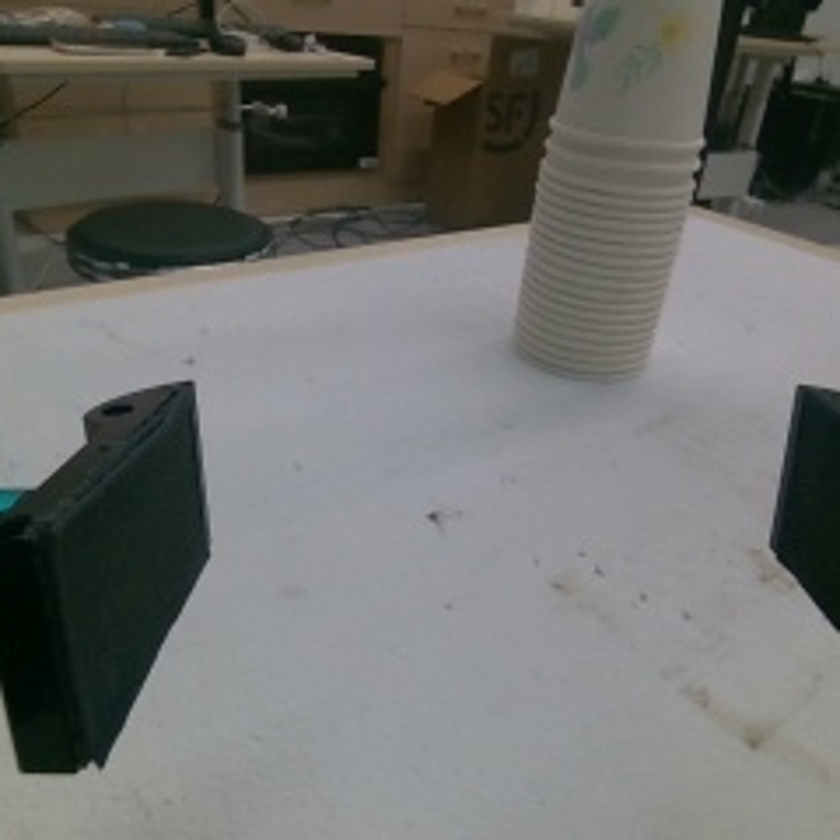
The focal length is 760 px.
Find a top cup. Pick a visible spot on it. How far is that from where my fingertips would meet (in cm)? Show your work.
Where the fingertips would meet: pixel (488, 469), depth ≈ 11.4 cm
Top cup: pixel (638, 82), depth ≈ 31.5 cm
Ahead = object depth - fingertip depth = 31.5 - 11.4 = 20.1 cm
Right of the fingertips ≈ 8.0 cm
Down from the fingertips ≈ -14.8 cm
Total distance = √(ahead² + right² + down²) = √(20.1² + 8.0² + (-14.8)²) = 26.2 cm
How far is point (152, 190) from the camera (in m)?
1.896
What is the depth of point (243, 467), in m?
0.285
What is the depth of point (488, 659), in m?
0.214
